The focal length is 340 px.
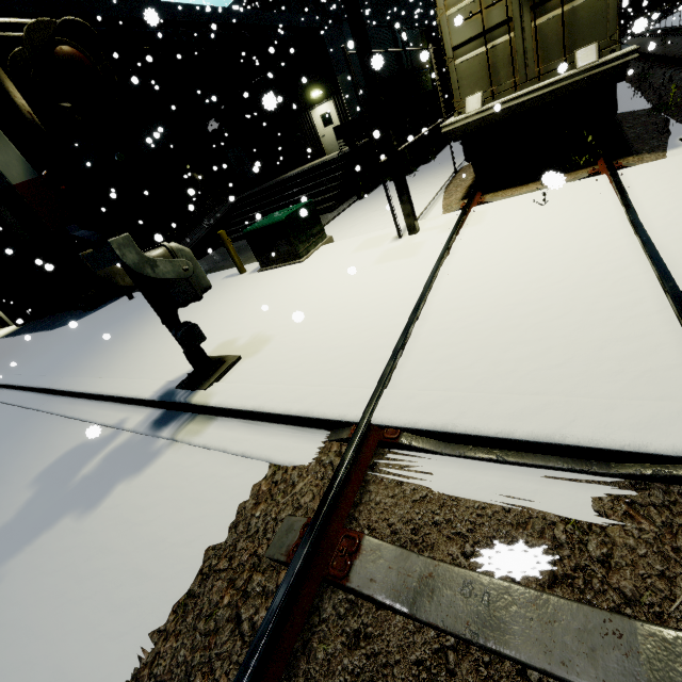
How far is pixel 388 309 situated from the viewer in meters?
4.27

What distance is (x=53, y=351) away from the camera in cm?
1021

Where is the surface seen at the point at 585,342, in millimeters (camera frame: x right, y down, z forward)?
(1866, 12, 2602)

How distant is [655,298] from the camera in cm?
271

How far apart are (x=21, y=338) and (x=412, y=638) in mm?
20253

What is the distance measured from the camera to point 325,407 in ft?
10.1

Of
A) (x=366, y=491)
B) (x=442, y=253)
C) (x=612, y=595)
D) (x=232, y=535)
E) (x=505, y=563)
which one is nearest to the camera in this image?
(x=505, y=563)

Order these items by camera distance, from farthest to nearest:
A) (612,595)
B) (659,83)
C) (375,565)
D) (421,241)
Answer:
(659,83) → (421,241) → (375,565) → (612,595)

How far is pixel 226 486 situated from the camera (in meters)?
3.16

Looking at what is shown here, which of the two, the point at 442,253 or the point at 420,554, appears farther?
the point at 442,253

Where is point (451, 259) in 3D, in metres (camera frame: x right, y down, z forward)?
(1.55, -1.15, 4.80)

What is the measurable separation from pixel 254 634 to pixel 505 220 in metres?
5.73

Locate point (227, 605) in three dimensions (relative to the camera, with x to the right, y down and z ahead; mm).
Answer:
(-722, 1685, 2170)

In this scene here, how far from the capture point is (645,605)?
4.88 feet

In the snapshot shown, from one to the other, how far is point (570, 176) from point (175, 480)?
774 cm

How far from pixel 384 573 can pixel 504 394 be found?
1407mm

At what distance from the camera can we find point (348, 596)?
1952 millimetres

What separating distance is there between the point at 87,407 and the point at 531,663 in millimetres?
6822

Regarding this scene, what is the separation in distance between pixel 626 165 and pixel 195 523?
301 inches

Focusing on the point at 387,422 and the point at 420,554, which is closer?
the point at 420,554

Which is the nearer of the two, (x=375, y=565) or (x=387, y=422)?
(x=375, y=565)

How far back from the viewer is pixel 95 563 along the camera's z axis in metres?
2.99

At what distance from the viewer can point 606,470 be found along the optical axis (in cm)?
196
